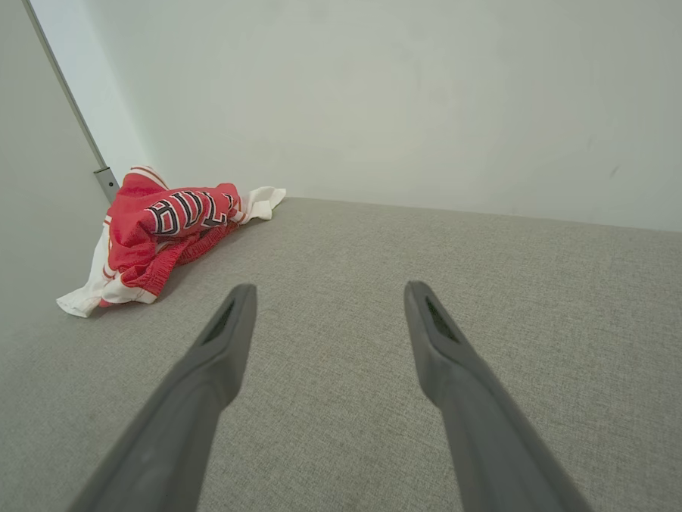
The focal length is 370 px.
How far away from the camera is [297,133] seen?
0.760 meters

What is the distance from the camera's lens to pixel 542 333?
0.230 m

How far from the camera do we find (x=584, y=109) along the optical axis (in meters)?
0.471

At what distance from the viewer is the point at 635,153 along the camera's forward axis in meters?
0.459

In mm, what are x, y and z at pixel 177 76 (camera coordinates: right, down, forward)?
(-382, -418, 888)

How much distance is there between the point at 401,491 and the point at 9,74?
1.184m

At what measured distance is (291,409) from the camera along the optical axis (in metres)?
0.224

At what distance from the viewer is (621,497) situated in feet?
0.474

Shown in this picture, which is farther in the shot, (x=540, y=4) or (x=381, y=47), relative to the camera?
(x=381, y=47)

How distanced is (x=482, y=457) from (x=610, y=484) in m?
0.145

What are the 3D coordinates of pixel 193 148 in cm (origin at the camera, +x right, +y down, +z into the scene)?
(-38.3, -27.8, 98.0)

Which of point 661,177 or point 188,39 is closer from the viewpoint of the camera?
point 661,177

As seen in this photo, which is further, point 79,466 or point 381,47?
point 381,47

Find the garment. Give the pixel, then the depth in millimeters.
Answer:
(161, 237), 404 millimeters

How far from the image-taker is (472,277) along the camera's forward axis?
29.6 cm

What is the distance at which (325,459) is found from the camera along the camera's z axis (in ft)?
0.631

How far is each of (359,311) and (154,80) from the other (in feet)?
3.118

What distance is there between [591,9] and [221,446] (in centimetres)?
57.8
